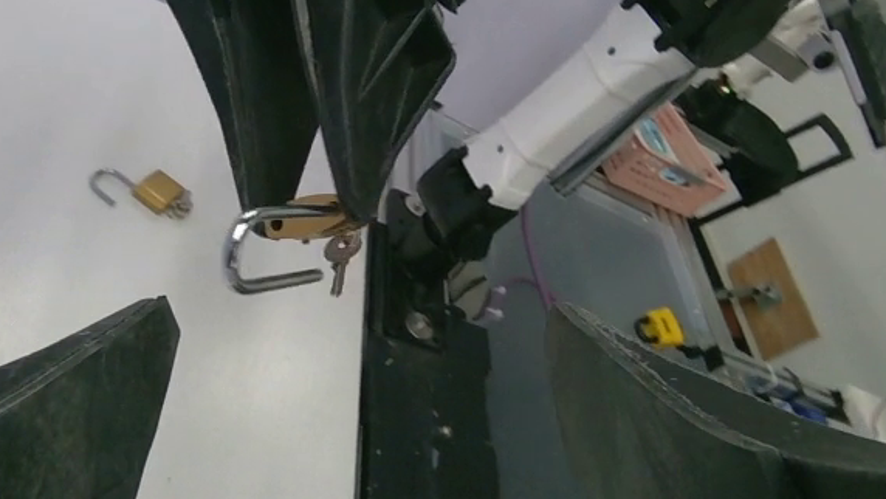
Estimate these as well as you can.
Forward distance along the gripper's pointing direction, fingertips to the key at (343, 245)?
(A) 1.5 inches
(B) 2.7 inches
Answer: B
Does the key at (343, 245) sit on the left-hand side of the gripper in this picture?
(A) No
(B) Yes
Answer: B
